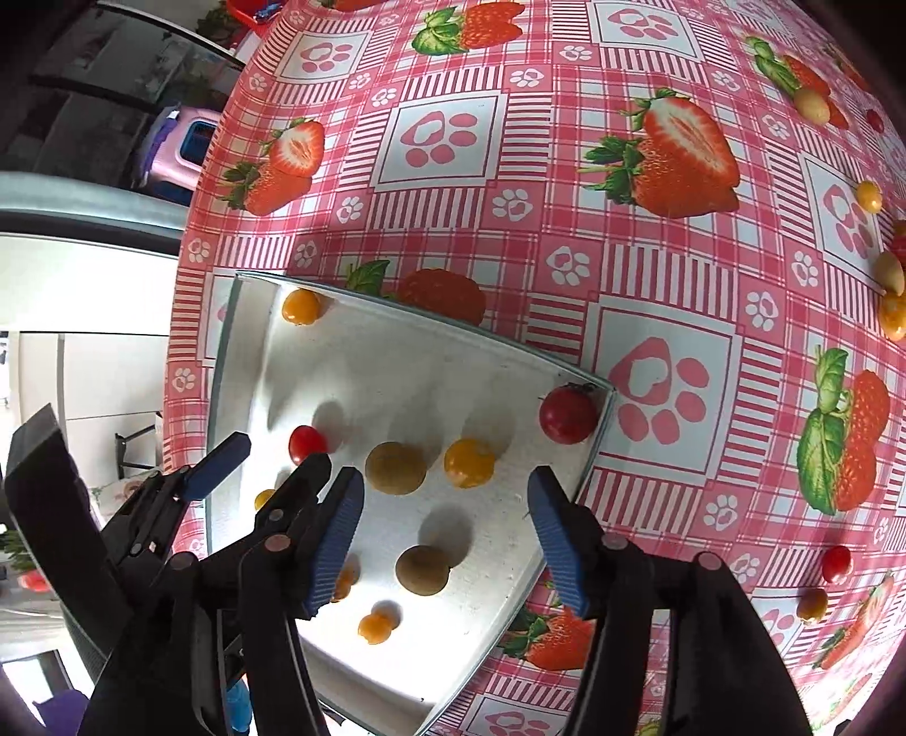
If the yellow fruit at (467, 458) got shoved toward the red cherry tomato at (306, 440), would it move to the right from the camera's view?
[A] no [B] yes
A
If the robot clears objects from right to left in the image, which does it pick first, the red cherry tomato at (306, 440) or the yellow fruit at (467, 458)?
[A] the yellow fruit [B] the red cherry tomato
A
